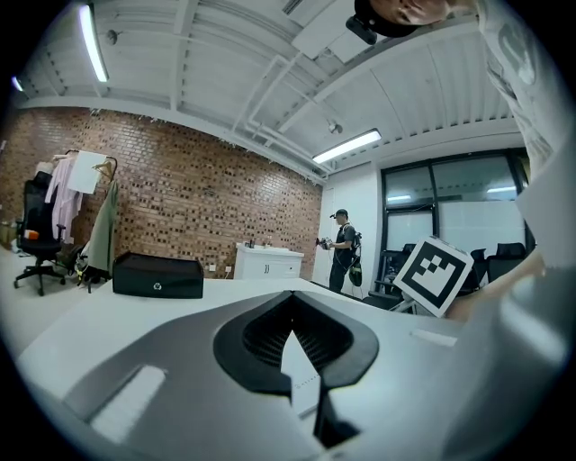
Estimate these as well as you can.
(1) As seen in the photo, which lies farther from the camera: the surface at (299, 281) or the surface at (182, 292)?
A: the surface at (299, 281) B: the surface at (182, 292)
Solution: A
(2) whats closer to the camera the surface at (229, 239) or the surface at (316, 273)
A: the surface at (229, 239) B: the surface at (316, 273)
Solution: A
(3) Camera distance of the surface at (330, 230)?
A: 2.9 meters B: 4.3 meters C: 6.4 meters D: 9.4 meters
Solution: A
